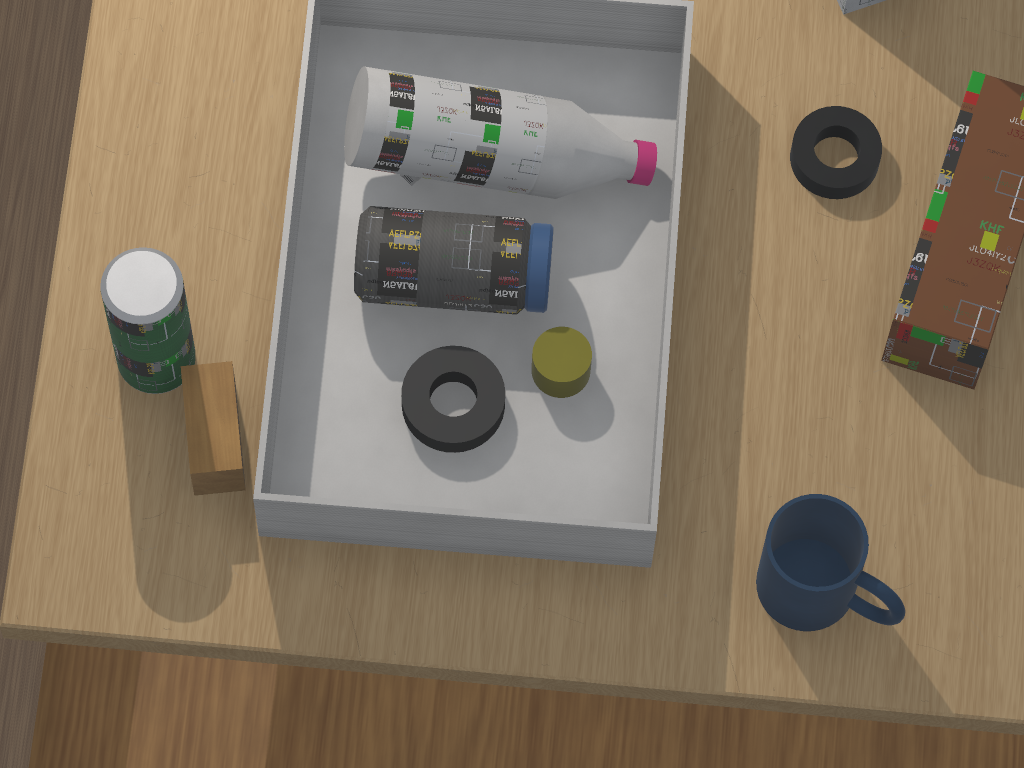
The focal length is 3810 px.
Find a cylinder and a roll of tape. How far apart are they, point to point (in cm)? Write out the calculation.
Cylinder: pixel (561, 362), depth ≈ 253.3 cm
Roll of tape: pixel (446, 371), depth ≈ 254.1 cm
Difference in the image plane ≈ 7.7 cm
Depth difference = 254.1 - 253.3 = 0.8 cm
Total distance = √(difference in the image plane² + depth difference²) = √(7.7² + 0.8²) = 7.7 cm
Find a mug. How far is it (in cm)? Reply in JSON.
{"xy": [819, 567], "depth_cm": 251.4}
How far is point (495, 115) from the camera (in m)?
2.542
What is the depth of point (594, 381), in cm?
256.0
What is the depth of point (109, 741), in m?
3.368
